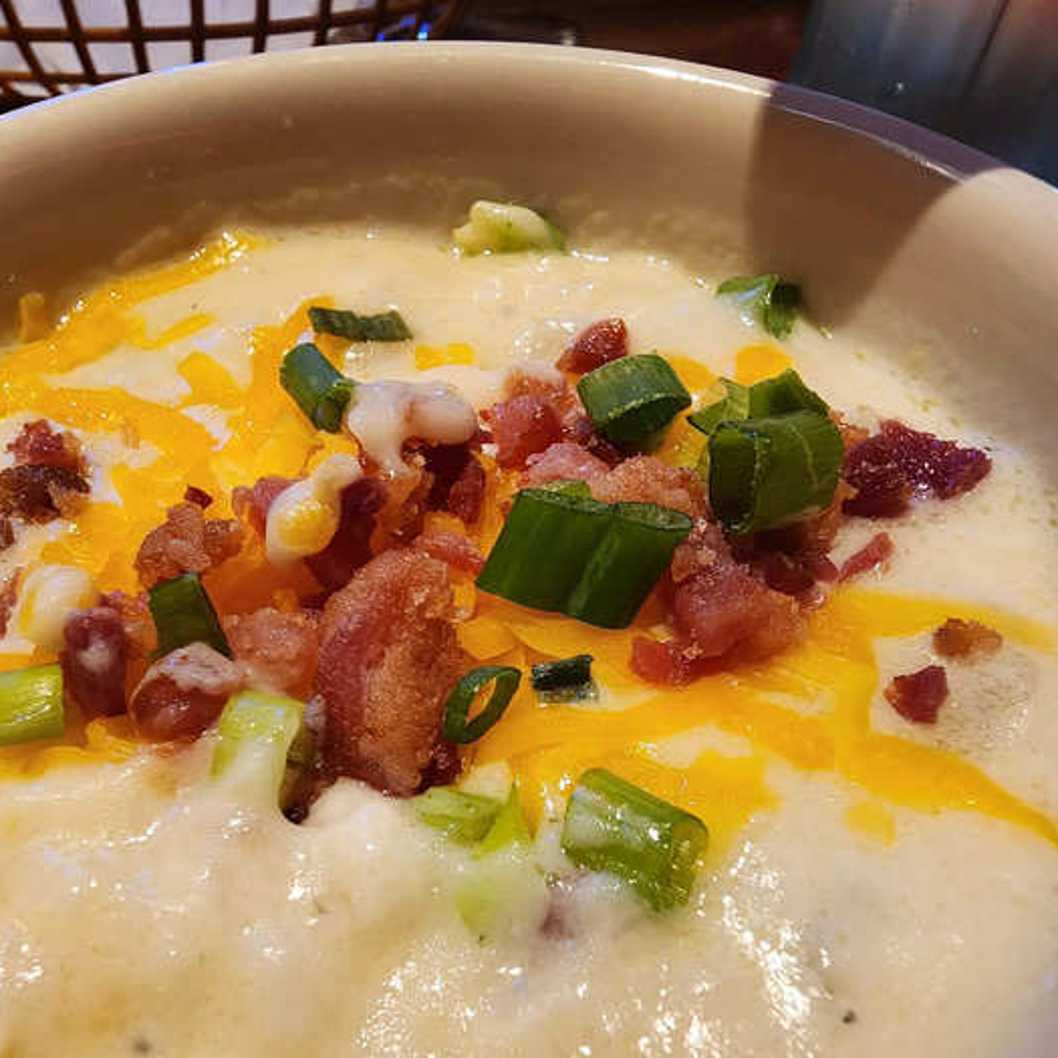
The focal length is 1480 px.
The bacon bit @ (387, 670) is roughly 1 cm across.
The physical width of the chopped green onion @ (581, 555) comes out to 1 cm.
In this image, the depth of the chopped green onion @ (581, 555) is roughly 11 cm.
